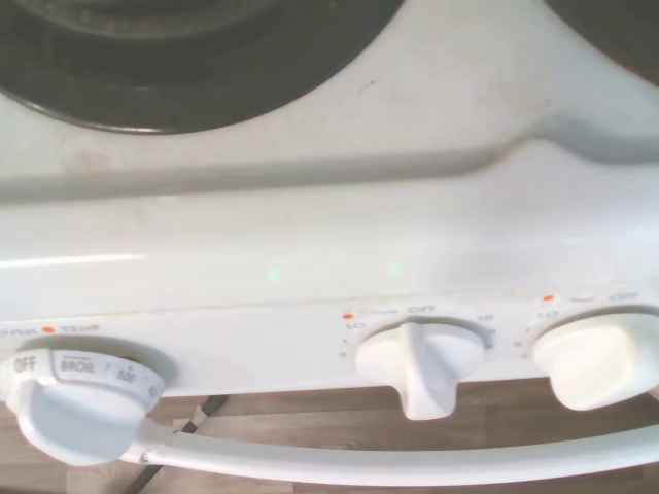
What gripper opening do I need for the burner knob near (422,361)? Tell me briefly.
=> Width-wise, the burner knob near (422,361) comes in at 0.043 meters.
Kindly provide the distance between the burner knob near (422,361) and the oven temperature knob near (77,400). Use a full sentence.
=> The 3D distance between the burner knob near (422,361) and the oven temperature knob near (77,400) comes to 0.124 meters.
